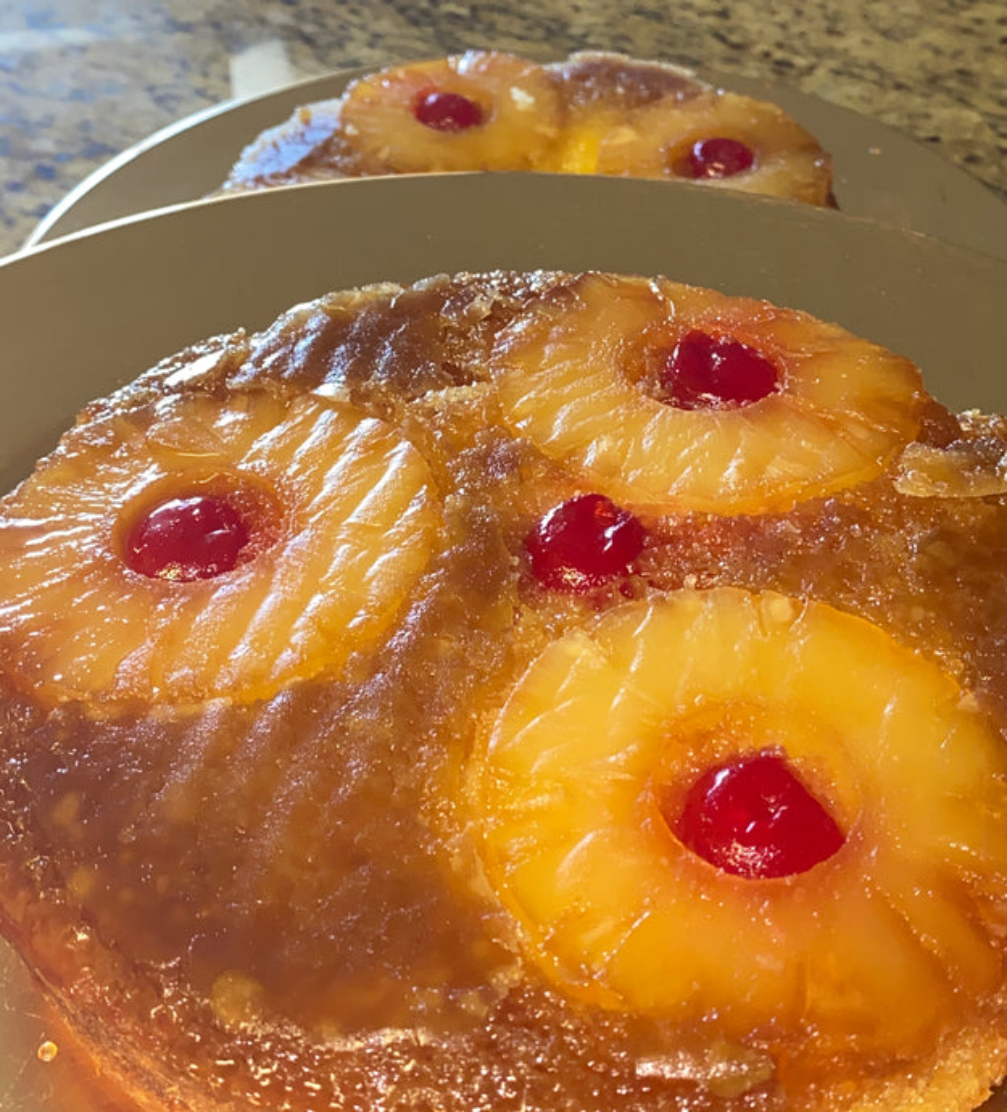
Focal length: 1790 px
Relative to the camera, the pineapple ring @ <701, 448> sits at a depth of 34.0 cm.
